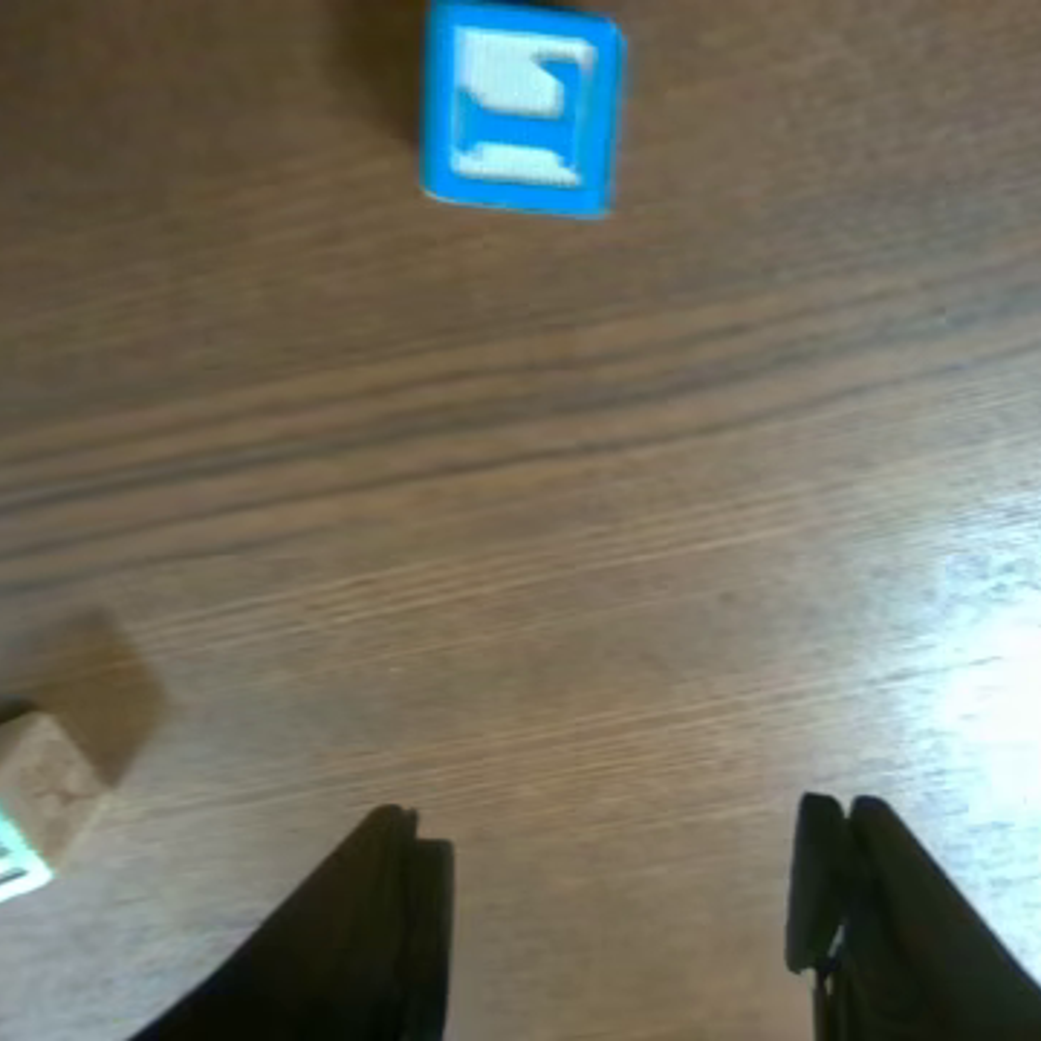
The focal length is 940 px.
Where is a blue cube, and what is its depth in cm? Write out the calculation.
Position in the image: (527, 62)
Endpoints: (425, 98), (617, 118)
Span in pixels = sqrt((617 - 425)^2 + (118 - 98)^2) = 193 px
Real span ≈ 3.3 cm
Depth = focal length * real span / span in pixels = 940 * 3.3 / 193 = 16.1 cm
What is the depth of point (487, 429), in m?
0.210
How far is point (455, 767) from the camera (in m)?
0.241
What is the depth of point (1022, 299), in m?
0.202
